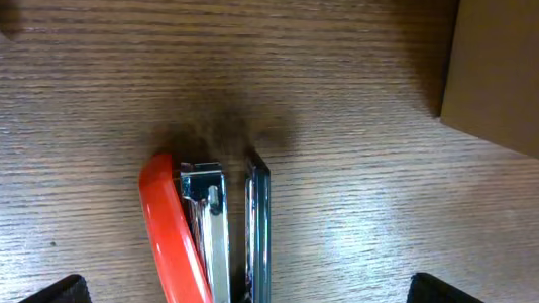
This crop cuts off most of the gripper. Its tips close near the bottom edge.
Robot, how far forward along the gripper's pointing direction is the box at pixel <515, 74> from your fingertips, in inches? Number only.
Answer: 1.0
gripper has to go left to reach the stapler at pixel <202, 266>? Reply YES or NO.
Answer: YES
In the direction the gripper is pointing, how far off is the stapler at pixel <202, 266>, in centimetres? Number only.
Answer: 1.7
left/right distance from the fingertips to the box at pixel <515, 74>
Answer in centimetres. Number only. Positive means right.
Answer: 7.6
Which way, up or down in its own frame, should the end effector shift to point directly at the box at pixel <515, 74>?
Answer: up
